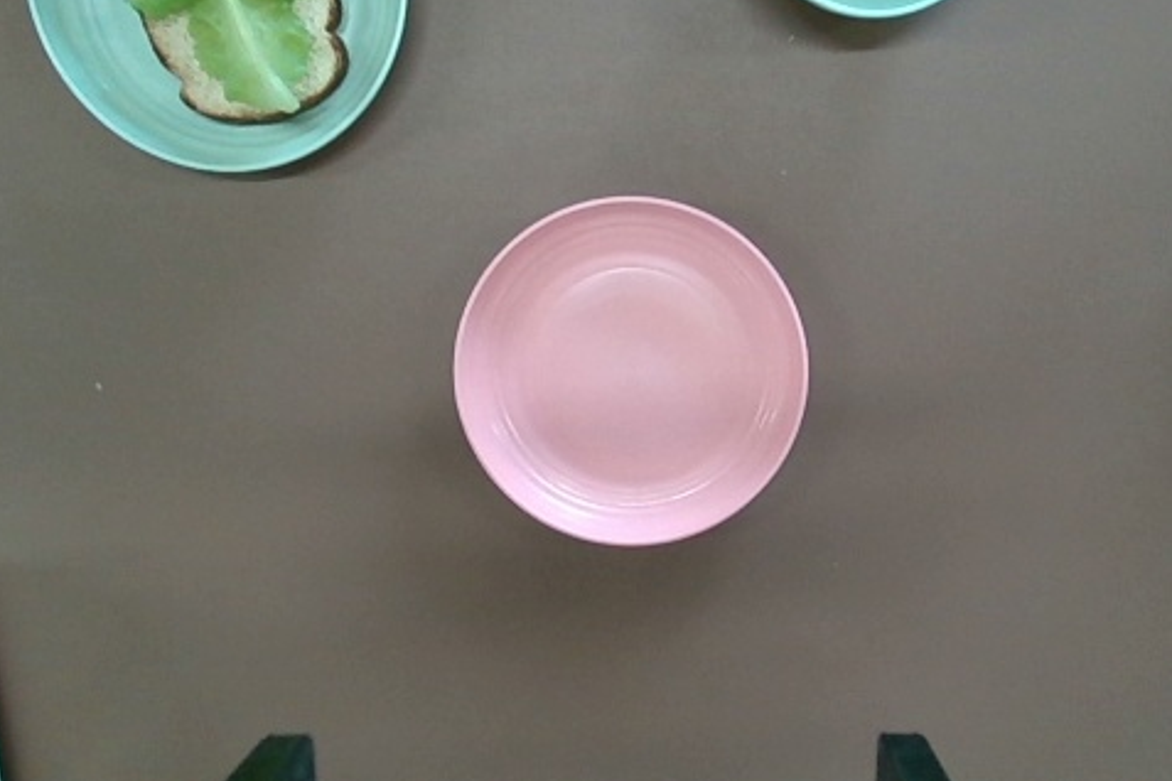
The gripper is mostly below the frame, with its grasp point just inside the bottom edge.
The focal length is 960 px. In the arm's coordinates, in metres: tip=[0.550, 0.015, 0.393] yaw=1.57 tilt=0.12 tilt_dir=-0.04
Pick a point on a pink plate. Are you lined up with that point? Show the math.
Pink plate: pixel (632, 359)
Where the gripper would land: (643, 359)
Error right in the image ≈ -0.006 m
Error up in the image ≈ 0.000 m
Image right, in the arm's axes = (cos(yaw), sin(yaw)) = (cos(1.57), sin(1.57)) = (0.001, 1.000)
Image up, in the arm's axes = (-sin(yaw), cos(yaw)) = (-1.000, 0.001)
Move = error right × image right + error up × image up = -0.006 × (0.001, 1.000) + 0.000 × (-1.000, 0.001) = (0.000, -0.006) m
Target = tip + move = (0.550, 0.015) + (0.000, -0.006) = (0.550, 0.009) m
Length of the move = √(0.000² + (-0.006)²) = 0.006 m
Lined up (within 0.02 m)? 0.006 < 0.02, so yes
